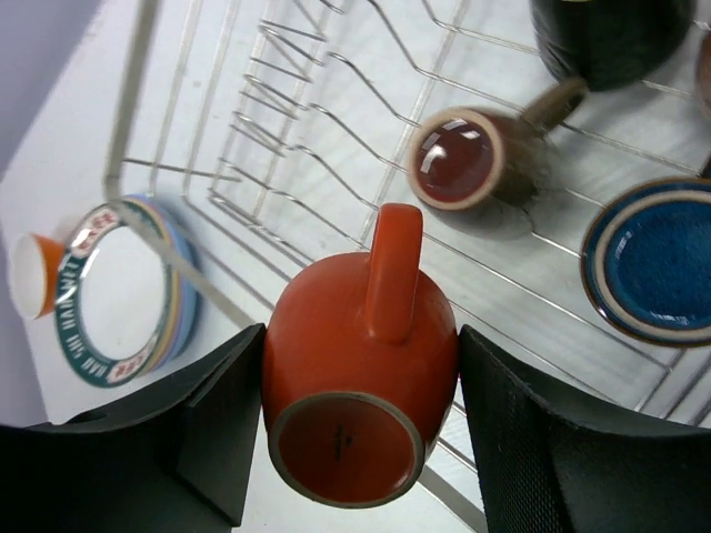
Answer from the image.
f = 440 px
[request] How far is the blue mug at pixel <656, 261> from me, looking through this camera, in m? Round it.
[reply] roughly 0.15 m
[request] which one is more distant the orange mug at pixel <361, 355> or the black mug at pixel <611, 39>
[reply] the black mug
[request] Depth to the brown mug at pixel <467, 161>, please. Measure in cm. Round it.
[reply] roughly 17 cm
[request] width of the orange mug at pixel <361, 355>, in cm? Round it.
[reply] roughly 6 cm
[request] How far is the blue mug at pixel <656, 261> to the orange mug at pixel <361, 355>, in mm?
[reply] roughly 112 mm
